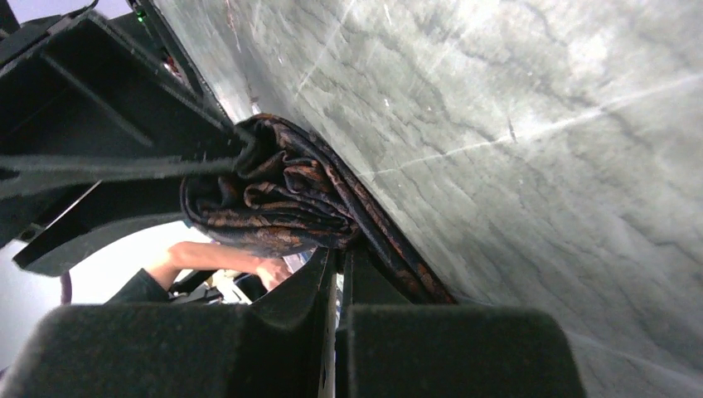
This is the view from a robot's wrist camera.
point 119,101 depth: 133 millimeters.
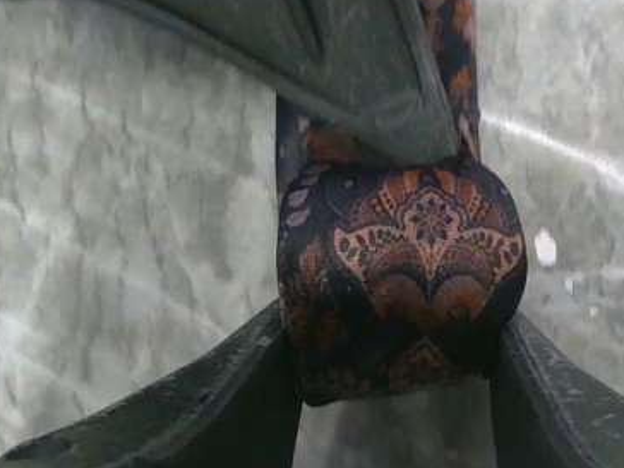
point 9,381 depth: 188 millimeters.
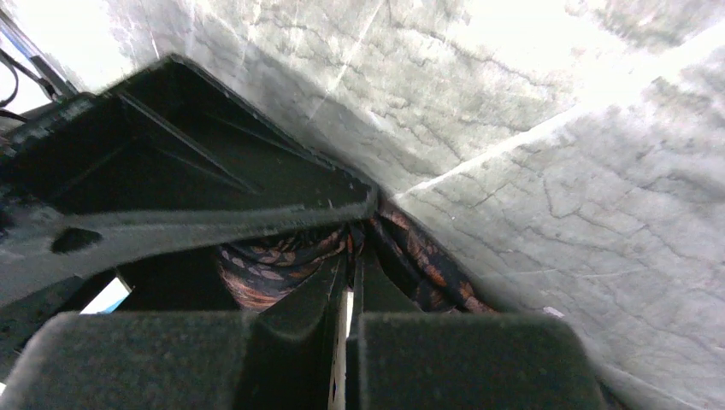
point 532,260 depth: 97 millimeters.
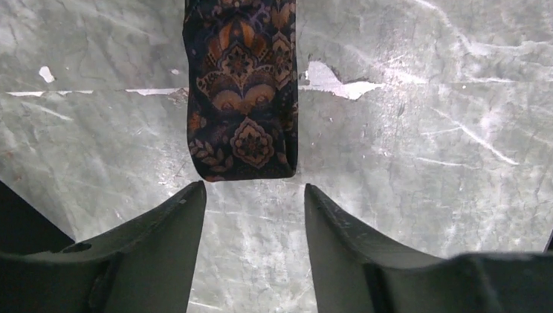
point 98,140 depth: 158 millimeters.
